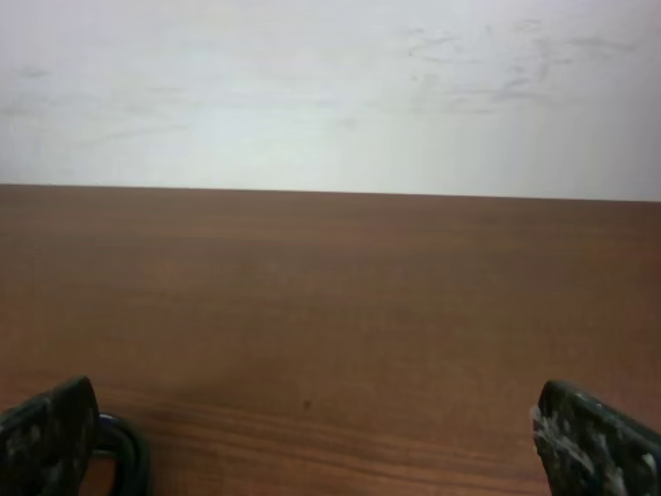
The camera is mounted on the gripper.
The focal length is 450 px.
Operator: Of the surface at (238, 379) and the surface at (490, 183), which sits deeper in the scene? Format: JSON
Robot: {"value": "surface at (490, 183)"}
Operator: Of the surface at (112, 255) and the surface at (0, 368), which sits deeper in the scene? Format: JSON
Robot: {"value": "surface at (112, 255)"}
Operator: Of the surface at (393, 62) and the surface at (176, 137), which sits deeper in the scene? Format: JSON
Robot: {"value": "surface at (176, 137)"}
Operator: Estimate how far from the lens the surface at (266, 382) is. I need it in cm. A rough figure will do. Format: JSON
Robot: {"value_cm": 33}
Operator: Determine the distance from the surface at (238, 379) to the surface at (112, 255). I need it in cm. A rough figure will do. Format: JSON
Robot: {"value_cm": 27}
